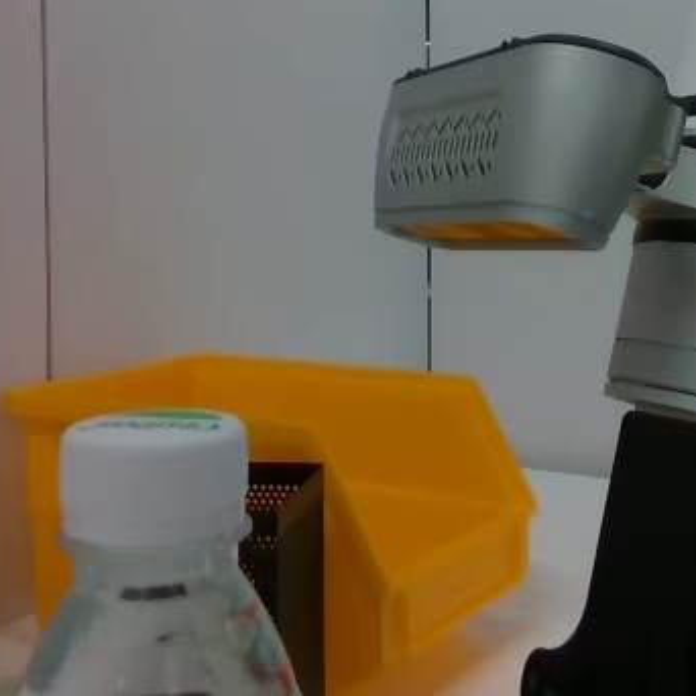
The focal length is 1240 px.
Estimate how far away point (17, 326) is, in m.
0.621
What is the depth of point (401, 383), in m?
0.633
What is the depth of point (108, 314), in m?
0.677
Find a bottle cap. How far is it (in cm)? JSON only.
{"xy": [151, 477], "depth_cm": 20.1}
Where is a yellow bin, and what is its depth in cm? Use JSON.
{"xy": [430, 507], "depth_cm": 61.7}
